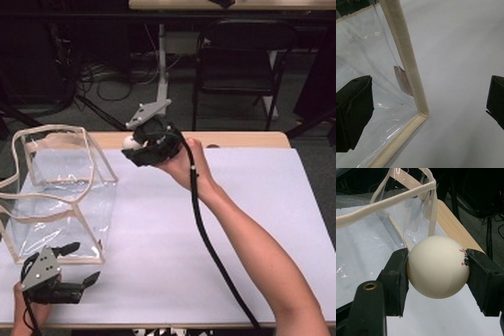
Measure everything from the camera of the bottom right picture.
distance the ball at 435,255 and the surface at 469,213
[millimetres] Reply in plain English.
Estimated: 1611mm.
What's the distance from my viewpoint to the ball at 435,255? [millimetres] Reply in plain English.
I'd say 86mm.
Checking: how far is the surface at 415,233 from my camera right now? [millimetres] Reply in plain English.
The surface at 415,233 sits about 303mm away.
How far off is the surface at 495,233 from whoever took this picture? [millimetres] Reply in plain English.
Depth: 1466mm.
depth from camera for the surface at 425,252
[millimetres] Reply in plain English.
The surface at 425,252 sits about 88mm away.
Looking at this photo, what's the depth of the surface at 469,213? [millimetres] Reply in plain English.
1562mm.
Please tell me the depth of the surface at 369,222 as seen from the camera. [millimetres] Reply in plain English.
About 411mm.
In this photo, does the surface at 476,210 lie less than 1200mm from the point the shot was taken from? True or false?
False
